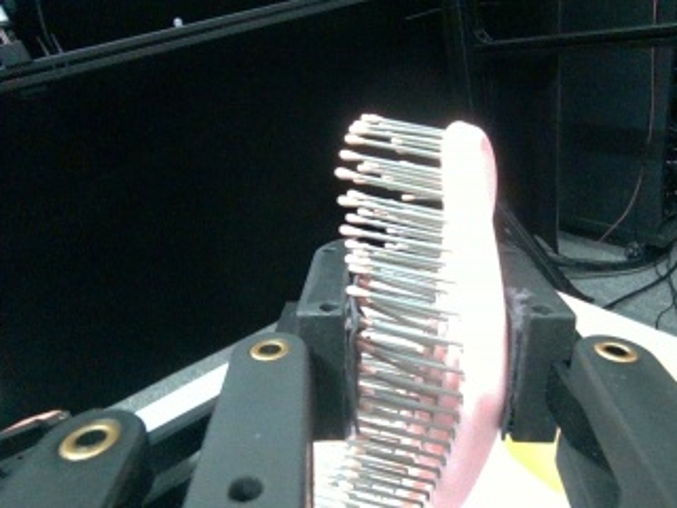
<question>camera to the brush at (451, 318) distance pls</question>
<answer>8.6 cm</answer>
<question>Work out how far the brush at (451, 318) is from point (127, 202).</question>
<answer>110.4 cm</answer>
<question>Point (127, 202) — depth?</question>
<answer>106.6 cm</answer>
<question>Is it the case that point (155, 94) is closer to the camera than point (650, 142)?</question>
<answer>Yes</answer>
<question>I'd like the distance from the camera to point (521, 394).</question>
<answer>7.9 cm</answer>
